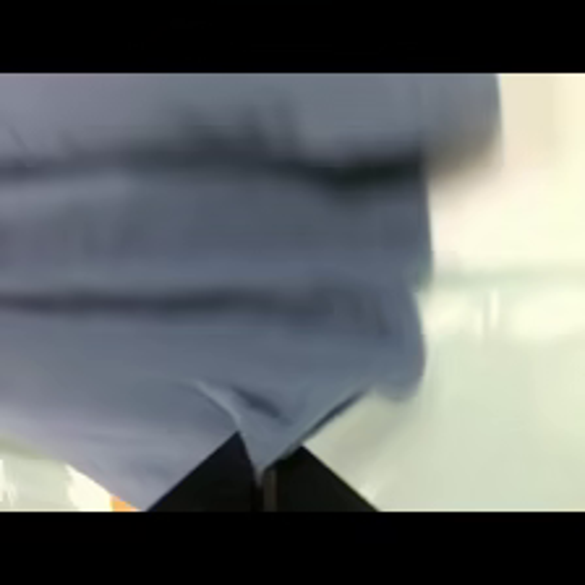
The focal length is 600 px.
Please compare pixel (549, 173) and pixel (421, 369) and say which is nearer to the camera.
pixel (549, 173)
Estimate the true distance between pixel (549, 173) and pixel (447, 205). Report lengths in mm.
32
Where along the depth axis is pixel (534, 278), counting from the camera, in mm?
193
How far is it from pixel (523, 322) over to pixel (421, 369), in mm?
42
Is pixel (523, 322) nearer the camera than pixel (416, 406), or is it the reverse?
pixel (523, 322)
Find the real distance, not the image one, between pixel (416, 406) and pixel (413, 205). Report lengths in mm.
78
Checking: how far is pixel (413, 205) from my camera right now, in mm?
209
